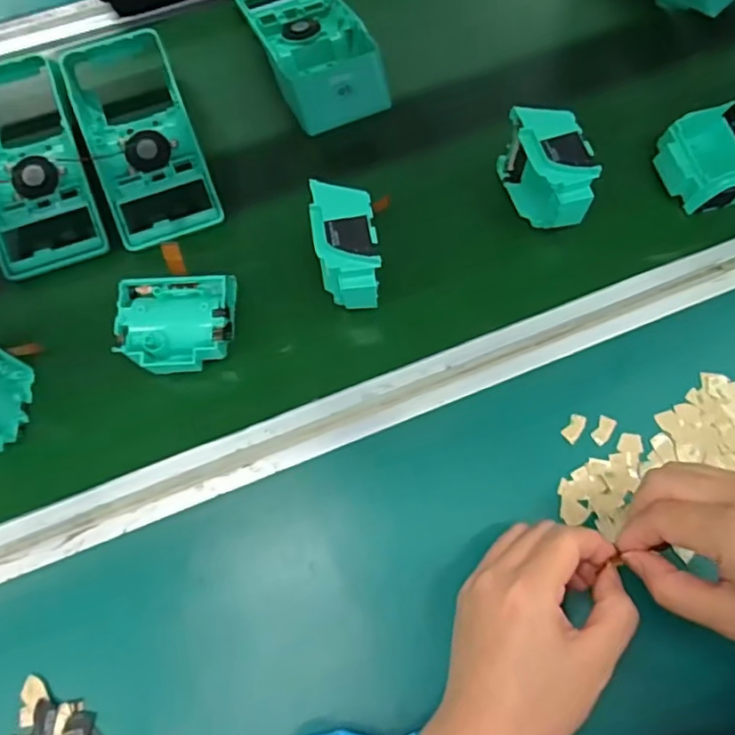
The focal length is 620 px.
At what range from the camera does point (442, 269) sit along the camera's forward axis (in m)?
0.529

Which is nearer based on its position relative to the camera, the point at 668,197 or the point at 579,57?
the point at 668,197

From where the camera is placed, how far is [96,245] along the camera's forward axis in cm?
48.1

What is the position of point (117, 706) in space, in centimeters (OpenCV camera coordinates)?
(-19.7, 26.6, 51.5)

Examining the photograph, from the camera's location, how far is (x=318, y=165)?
1.689 feet

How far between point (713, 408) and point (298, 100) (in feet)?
1.262

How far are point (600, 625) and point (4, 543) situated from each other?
36.6cm

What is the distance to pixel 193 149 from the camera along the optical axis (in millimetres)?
488

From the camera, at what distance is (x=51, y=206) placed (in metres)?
0.487

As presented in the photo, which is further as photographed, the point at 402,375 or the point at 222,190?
the point at 222,190

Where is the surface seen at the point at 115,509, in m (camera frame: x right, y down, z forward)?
(-0.166, 0.093, 0.421)

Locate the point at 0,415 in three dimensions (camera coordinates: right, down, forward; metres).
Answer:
(-0.246, 0.031, 0.426)

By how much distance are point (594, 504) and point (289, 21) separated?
1.546ft

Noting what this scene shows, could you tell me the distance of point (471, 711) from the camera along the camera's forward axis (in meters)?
0.312

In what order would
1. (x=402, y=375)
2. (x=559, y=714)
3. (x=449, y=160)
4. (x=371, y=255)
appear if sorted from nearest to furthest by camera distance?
(x=559, y=714), (x=371, y=255), (x=402, y=375), (x=449, y=160)

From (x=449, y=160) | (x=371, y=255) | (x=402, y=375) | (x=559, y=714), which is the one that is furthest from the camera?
(x=449, y=160)

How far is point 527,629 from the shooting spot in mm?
310

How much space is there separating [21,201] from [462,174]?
1.150 ft

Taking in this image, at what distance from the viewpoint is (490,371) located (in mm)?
444

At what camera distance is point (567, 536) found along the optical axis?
33.5 cm

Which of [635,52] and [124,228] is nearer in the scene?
[124,228]

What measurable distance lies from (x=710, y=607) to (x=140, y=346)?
1.202ft

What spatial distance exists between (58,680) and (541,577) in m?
0.388
